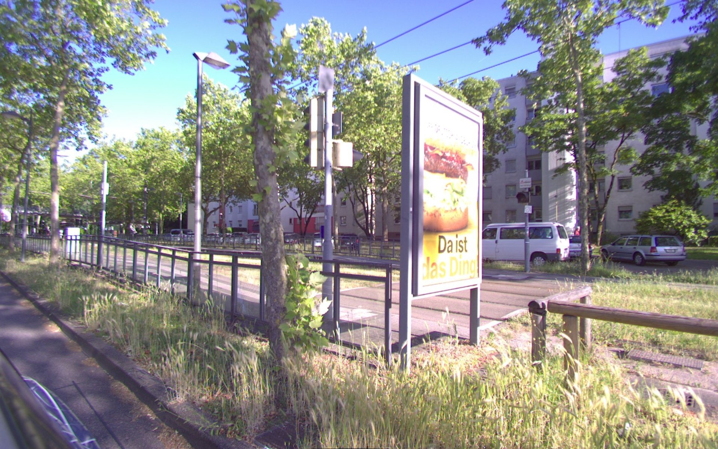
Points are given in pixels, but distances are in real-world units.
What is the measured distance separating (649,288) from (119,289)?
12114mm

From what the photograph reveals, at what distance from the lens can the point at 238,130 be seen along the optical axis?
3440mm

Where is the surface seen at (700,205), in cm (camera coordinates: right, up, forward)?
(2930, 145, 3148)

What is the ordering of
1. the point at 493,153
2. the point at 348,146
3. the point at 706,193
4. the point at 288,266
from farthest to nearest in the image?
the point at 493,153
the point at 706,193
the point at 288,266
the point at 348,146

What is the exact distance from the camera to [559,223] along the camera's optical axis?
15.6 m

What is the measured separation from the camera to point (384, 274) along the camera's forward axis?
12.7m

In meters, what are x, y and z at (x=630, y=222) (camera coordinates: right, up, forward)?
(26.31, 0.13, 35.46)

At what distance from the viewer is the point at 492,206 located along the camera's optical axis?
142ft

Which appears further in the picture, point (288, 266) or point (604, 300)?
point (288, 266)

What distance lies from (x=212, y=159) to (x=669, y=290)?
3158cm

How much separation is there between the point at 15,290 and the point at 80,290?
10.7 feet

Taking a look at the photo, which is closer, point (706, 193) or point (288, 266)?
point (288, 266)

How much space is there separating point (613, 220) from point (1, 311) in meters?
43.3

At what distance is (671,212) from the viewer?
3154 cm

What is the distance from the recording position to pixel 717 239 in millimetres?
28221

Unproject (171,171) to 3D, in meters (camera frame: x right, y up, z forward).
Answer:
(-18.40, 5.14, 37.83)

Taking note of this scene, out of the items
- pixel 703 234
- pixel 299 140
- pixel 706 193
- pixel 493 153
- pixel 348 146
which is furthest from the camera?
pixel 493 153

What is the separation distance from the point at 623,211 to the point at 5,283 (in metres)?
44.3

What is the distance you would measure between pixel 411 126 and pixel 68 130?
89.0 feet

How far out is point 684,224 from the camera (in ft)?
108

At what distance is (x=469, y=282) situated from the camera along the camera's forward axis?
11065 millimetres

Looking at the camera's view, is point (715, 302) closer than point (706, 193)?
Yes

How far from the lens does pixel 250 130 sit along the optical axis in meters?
3.42
